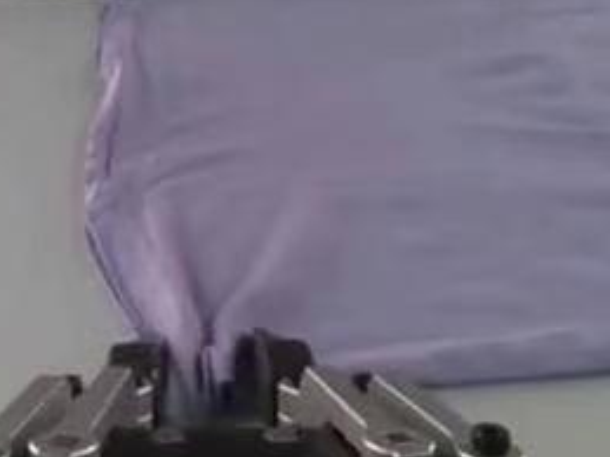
farther target (the shirt @ (538, 126), the spot at pixel (382, 265)): The shirt @ (538, 126)
the spot at pixel (85, 85) depth beyond the spot at pixel (559, 241): 3.9 in
farther one between the spot at pixel (52, 368) and the spot at pixel (118, 201): The spot at pixel (118, 201)
the spot at pixel (281, 175) depth estimate: 13.4 in
